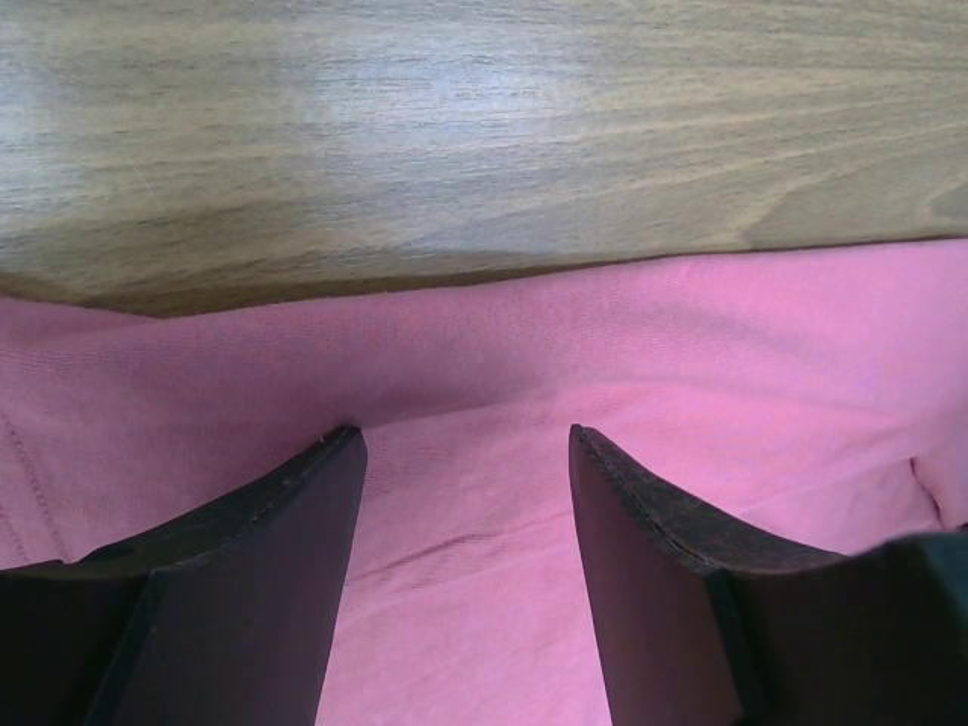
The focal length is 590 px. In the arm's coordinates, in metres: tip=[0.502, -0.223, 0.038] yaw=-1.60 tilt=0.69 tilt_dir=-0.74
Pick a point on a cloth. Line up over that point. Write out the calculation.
Cloth: pixel (636, 348)
Spot straight below the gripper: (440, 412)
Error right in the picture ≈ 0.064 m
Error up in the picture ≈ 0.008 m
Picture right, in the arm's axes = (cos(yaw), sin(yaw)) = (cos(-1.60), sin(-1.60)) = (-0.029, -1.000)
Picture up, in the arm's axes = (-sin(yaw), cos(yaw)) = (1.000, -0.029)
Move = error right × picture right + error up × picture up = 0.064 × (-0.029, -1.000) + 0.008 × (1.000, -0.029) = (0.006, -0.064) m
New position = tip + move = (0.502, -0.223) + (0.006, -0.064) = (0.508, -0.287) m
Distance to move = √(0.006² + (-0.064)²) = 0.064 m
Lined up already (within 0.02 m)? 0.064 ≥ 0.02, so no
